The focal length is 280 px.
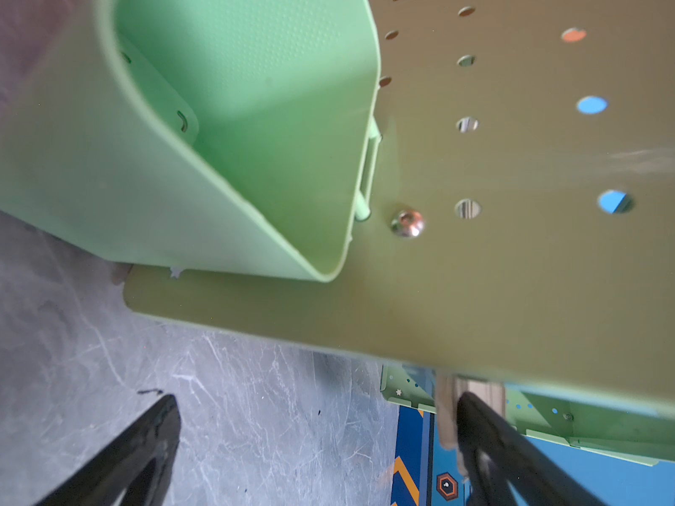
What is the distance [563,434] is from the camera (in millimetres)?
421

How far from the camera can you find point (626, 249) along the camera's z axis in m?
0.066

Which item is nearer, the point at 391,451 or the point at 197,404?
the point at 197,404

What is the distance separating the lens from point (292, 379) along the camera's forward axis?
250 millimetres

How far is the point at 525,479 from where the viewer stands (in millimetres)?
71

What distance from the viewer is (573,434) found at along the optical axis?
416mm

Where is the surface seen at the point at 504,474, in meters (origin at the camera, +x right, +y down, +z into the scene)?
(0.044, 0.055, 0.079)

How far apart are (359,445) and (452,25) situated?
0.461 m

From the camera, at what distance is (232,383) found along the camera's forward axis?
18.4 cm

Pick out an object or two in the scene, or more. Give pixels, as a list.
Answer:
- small green bin [186,154]

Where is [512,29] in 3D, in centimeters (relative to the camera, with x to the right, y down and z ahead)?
(6.3, -7.6, 10.5)

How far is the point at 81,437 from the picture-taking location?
10.8 cm

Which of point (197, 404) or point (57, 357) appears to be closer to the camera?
point (57, 357)

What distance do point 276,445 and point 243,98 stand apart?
238 millimetres

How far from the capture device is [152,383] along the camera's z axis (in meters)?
0.135

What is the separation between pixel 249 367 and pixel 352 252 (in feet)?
0.492

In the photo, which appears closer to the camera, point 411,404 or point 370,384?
point 370,384

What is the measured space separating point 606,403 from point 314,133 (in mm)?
101
